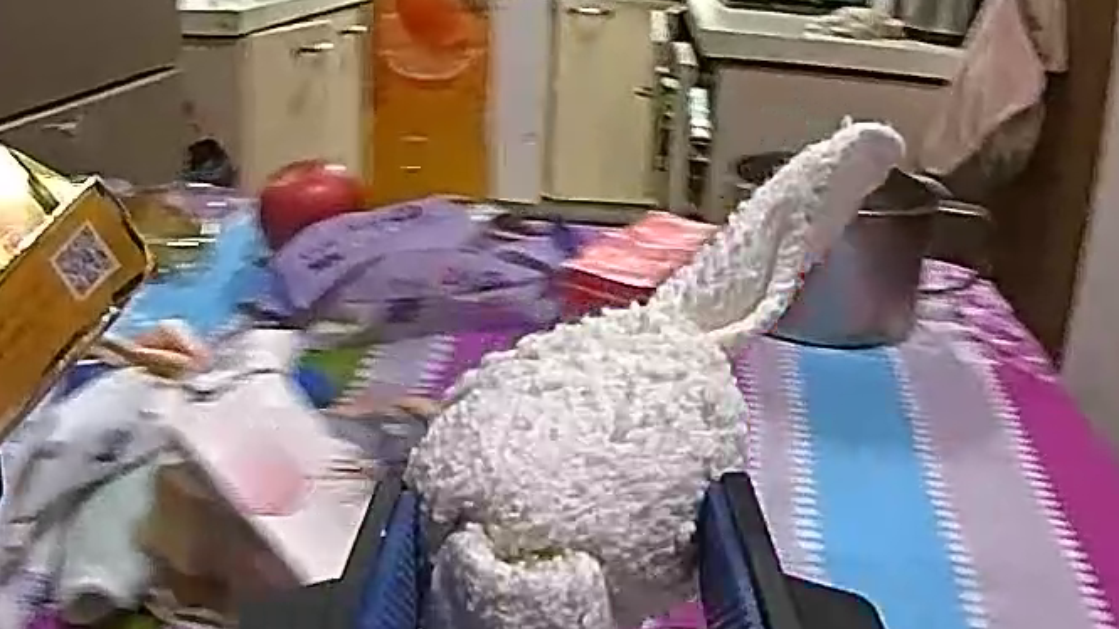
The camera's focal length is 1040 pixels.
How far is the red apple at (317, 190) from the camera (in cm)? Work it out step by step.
True span ~ 6.6 cm
Endpoints: (259, 218), (352, 174)
Apparent span = sqrt((352 - 259)**2 + (218 - 174)**2) = 103 px
Distance = focal length * true span / apparent span = 1040 * 6.6 / 103 = 66.6 cm
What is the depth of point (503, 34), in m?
3.022
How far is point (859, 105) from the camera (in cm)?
161.4
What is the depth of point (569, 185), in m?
3.134
